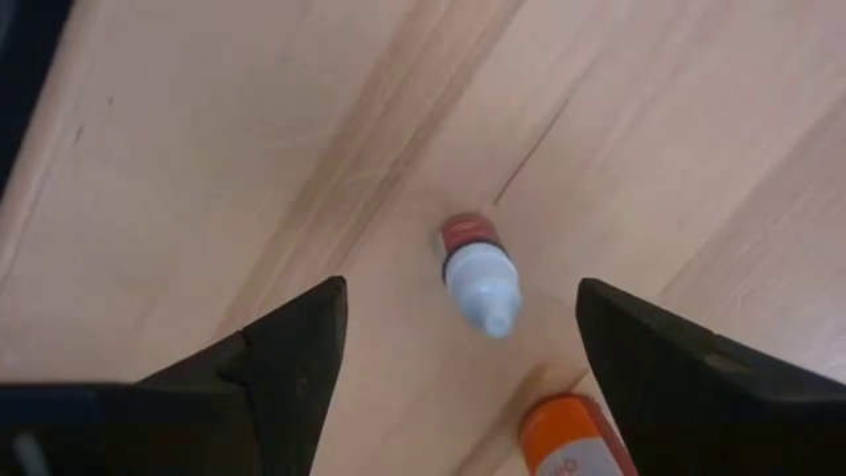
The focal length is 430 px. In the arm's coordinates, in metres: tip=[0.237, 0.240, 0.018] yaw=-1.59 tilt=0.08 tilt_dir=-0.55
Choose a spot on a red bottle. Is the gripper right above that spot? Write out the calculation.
Red bottle: at (476, 273)
Going straight down, the gripper lands at: (465, 312)
Offset right in the image ≈ 0.002 m
Offset up in the image ≈ 0.011 m
Image right, in the arm's axes = (cos(yaw), sin(yaw)) = (cos(-1.59), sin(-1.59)) = (-0.019, -1.000)
Image up, in the arm's axes = (-sin(yaw), cos(yaw)) = (1.000, -0.019)
Move = offset right · image right + offset up · image up = 0.002 · (-0.019, -1.000) + 0.011 · (1.000, -0.019) = (0.011, -0.002) m
Goal = tip + move = (0.237, 0.240) + (0.011, -0.002) = (0.248, 0.238) m
Distance to move = √(0.011² + (-0.002)²) = 0.011 m
Lined up (within 0.02 m)? 0.011 < 0.02, so yes
